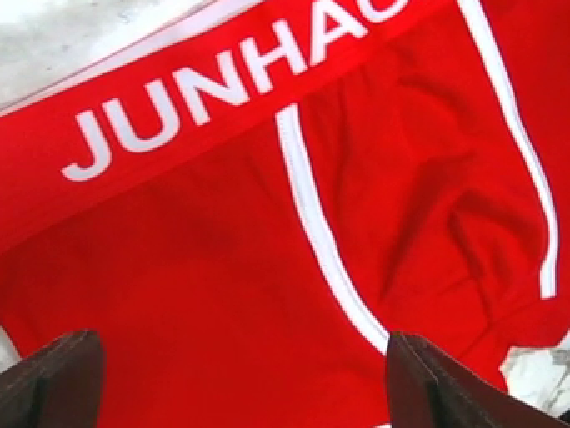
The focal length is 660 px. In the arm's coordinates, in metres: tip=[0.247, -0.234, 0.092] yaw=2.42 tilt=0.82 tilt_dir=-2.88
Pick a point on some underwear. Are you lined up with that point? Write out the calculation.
Underwear: at (417, 137)
Going straight down, the gripper lands at: (134, 281)
Offset right in the picture ≈ 0.115 m
Offset up in the picture ≈ 0.044 m
Picture right, in the arm's axes = (cos(yaw), sin(yaw)) = (cos(2.42), sin(2.42)) = (-0.751, 0.661)
Picture up, in the arm's axes = (-sin(yaw), cos(yaw)) = (-0.661, -0.751)
Move = offset right × picture right + offset up × picture up = 0.115 × (-0.751, 0.661) + 0.044 × (-0.661, -0.751) = (-0.115, 0.043) m
Goal = tip + move = (0.247, -0.234) + (-0.115, 0.043) = (0.132, -0.191) m
Distance to move = √((-0.115)² + 0.043²) = 0.123 m
Lined up (within 0.02 m)? 0.123 ≥ 0.02, so no
